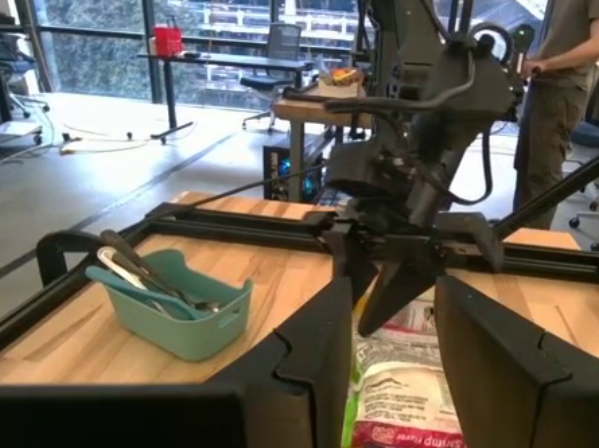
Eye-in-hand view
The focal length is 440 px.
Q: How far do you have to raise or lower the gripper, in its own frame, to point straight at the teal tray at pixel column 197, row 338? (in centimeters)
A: It's 20.0 cm down in the gripper's frame.
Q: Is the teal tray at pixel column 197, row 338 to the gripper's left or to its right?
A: Confirmed: left.
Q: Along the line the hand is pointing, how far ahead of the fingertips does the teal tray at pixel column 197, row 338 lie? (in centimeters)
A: 26.7 cm from the fingertips.
